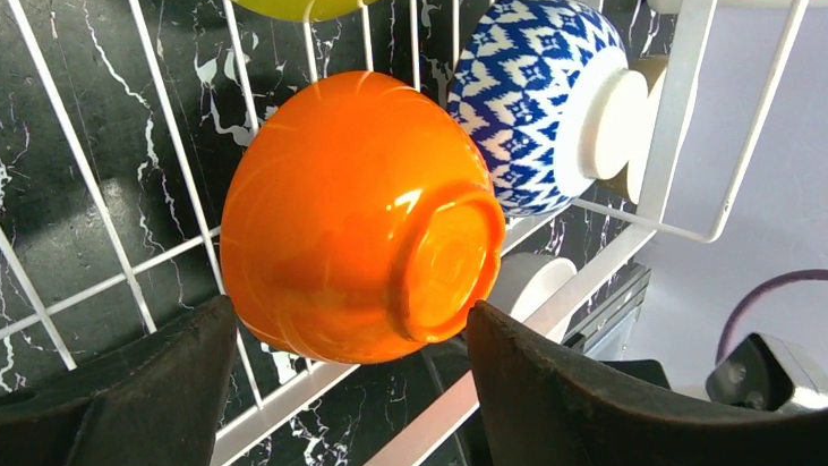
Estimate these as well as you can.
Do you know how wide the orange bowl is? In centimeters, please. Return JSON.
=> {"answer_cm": 10.1}
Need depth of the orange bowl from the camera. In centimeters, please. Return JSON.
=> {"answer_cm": 15.0}
